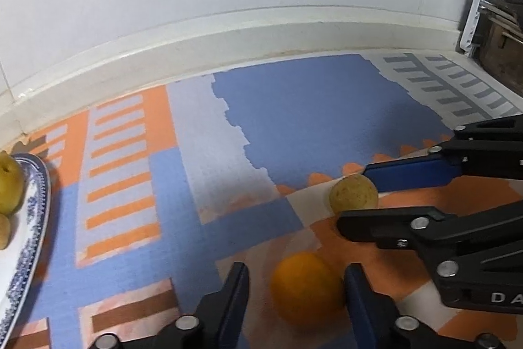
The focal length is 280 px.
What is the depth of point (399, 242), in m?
0.115
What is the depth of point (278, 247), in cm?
14.7
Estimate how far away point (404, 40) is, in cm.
37.2
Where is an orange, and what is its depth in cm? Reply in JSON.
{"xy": [308, 296], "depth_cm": 10.7}
